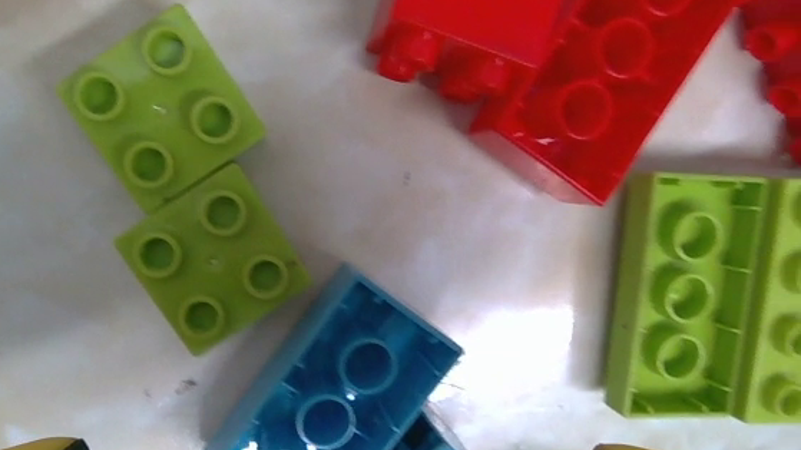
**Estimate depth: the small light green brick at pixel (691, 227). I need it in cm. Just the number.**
14.5

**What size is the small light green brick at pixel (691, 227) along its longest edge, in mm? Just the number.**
64

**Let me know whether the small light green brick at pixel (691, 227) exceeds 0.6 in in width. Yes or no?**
yes

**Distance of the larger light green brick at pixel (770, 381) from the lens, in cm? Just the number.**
14.5

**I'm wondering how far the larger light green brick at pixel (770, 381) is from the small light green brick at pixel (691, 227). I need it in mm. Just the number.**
45

